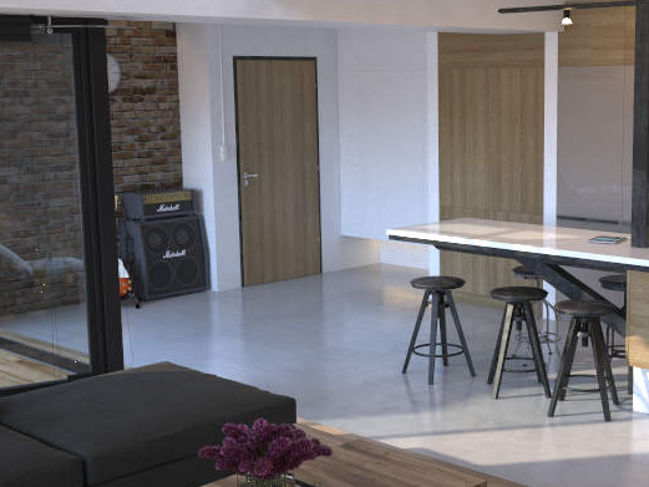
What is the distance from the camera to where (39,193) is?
6261mm

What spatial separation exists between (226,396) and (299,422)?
1229mm

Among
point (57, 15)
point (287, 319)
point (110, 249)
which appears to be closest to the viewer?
point (57, 15)

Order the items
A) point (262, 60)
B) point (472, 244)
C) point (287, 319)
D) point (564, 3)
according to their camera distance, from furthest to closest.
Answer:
point (262, 60) → point (287, 319) → point (564, 3) → point (472, 244)

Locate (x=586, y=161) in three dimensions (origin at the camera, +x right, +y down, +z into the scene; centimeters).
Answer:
(199, -63, 826)

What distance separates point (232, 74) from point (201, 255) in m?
1.67

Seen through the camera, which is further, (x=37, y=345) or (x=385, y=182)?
(x=385, y=182)

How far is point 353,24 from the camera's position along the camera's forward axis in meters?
7.05

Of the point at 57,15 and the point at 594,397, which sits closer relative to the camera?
the point at 57,15

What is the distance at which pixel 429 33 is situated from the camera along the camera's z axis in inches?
366

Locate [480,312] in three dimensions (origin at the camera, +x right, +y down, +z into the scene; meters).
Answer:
(1.29, 0.57, 9.04)

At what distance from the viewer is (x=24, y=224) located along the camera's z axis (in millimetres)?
6250

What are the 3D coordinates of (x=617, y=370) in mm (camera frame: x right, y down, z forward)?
(1921, 835, 7104)

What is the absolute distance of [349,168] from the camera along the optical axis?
11.0 m

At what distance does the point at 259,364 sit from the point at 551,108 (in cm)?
301

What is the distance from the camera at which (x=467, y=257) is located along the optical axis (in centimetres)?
926

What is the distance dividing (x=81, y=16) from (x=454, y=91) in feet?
12.6

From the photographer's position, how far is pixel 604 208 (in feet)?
26.8

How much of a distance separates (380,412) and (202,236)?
424 cm

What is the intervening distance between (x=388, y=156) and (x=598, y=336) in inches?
188

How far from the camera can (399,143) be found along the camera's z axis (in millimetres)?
10472

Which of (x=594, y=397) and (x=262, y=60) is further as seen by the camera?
(x=262, y=60)

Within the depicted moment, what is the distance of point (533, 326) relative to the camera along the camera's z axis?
657cm
